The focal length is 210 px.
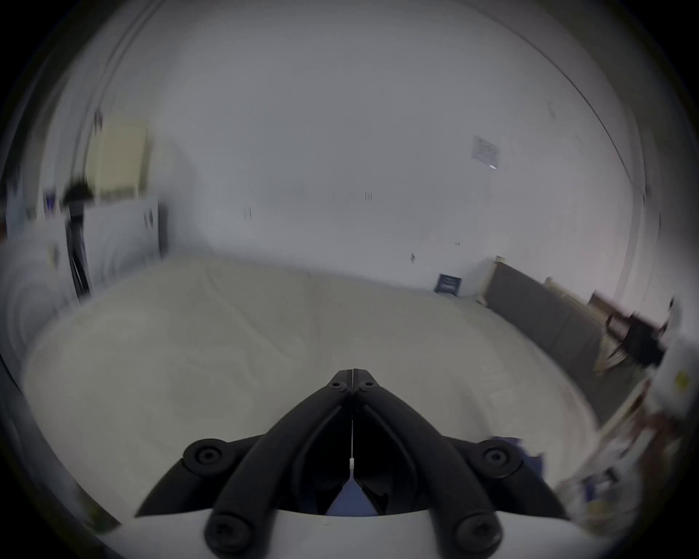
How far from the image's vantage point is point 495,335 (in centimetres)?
79.1

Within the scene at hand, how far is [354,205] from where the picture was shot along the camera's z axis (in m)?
1.059

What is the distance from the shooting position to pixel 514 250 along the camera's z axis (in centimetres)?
121.3

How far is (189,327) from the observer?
18.90 inches

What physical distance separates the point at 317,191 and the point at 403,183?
0.466 m

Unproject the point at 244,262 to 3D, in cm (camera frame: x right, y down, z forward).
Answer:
(-58.9, -9.9, 106.1)

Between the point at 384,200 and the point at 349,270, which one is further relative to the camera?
the point at 349,270

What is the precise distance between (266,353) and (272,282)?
0.471 m

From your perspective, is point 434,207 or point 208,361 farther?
point 434,207

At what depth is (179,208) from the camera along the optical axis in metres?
0.966

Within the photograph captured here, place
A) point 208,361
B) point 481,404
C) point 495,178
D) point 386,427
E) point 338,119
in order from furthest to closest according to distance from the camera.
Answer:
point 495,178
point 338,119
point 481,404
point 208,361
point 386,427

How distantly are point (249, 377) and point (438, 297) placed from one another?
1.064m

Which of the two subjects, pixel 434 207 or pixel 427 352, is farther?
pixel 434 207

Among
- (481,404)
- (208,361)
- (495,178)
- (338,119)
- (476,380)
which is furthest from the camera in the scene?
(495,178)

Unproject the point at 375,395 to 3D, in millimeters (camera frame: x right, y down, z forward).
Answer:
(11, 50, 80)

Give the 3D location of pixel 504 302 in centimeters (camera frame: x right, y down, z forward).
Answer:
(91.6, 13.5, 100.3)

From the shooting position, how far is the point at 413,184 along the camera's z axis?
103.5cm

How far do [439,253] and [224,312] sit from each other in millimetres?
1162

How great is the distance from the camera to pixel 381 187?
103.2 centimetres

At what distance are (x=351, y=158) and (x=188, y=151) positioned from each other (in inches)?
39.76

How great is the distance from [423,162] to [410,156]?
87 millimetres

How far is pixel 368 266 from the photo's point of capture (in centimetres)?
118.5

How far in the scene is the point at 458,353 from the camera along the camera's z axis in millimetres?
649
